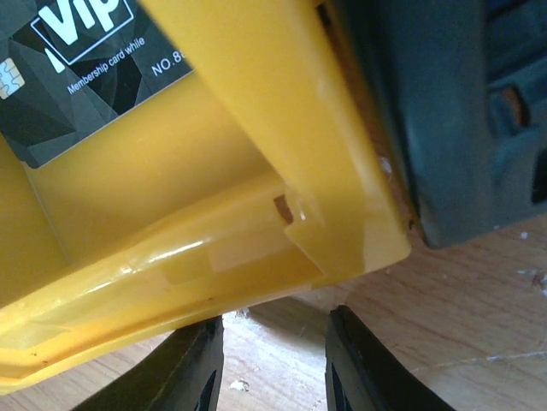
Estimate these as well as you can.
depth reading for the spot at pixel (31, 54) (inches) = 4
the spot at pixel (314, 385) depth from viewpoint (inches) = 4
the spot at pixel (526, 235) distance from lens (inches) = 3
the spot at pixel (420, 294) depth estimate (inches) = 4
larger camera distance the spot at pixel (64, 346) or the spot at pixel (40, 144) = spot at pixel (40, 144)
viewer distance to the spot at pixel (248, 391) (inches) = 4
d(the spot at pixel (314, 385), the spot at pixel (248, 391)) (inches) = 1
